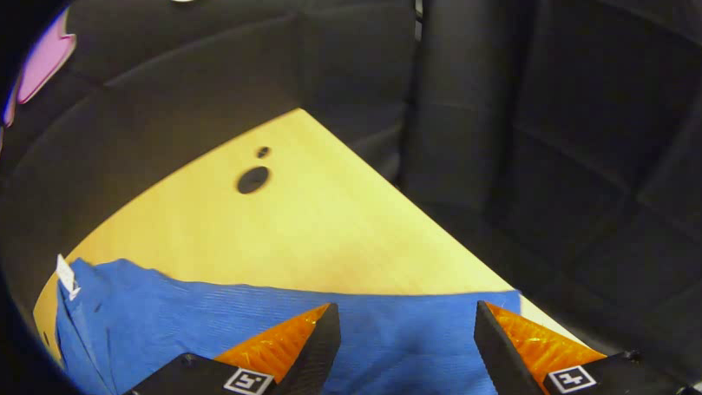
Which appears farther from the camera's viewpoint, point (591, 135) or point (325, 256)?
point (591, 135)

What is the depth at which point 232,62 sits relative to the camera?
0.373 m

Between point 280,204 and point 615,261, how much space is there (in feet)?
2.296

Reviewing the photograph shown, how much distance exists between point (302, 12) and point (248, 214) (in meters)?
0.365

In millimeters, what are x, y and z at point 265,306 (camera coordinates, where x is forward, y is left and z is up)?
(221, 78, -107)

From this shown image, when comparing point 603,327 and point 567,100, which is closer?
point 567,100

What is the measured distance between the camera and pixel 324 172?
343mm

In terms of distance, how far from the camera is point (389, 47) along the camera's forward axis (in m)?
0.499

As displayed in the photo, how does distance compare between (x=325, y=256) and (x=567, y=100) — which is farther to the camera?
(x=567, y=100)

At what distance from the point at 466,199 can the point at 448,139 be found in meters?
0.221

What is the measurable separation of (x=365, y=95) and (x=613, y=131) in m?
0.507

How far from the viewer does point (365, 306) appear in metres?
0.208

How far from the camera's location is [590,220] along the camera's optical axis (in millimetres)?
425

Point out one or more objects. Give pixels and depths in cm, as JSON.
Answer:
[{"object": "wooden table", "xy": [308, 221], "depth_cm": 28.7}]

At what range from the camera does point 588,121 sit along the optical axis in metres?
0.328

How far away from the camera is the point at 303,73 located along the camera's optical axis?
1.521ft

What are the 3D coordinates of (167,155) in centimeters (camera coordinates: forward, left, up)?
(43.1, 34.7, 8.6)

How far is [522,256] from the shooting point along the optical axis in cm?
65.6
